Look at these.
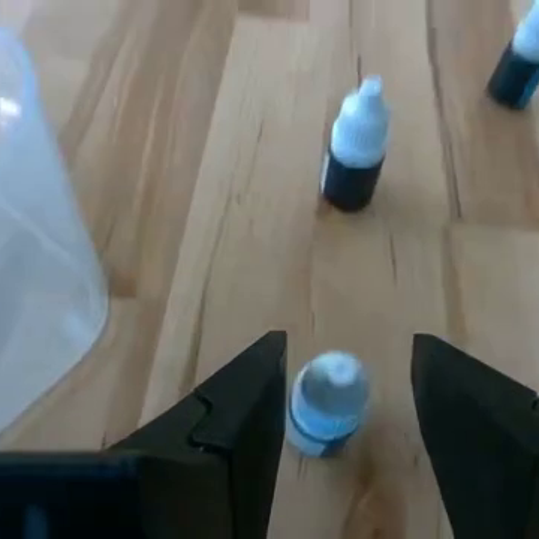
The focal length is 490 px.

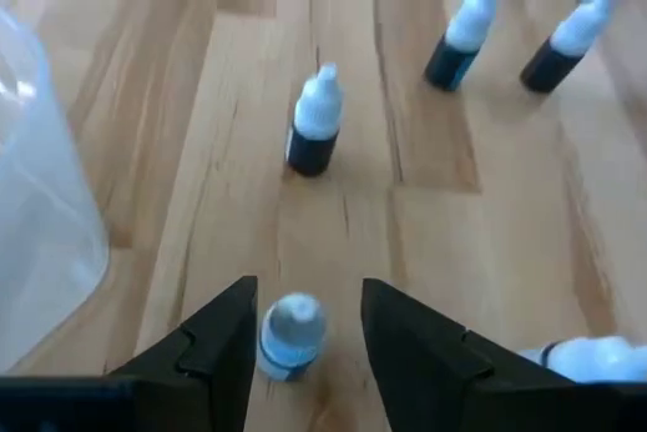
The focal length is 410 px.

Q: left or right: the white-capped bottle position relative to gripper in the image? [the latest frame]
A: right
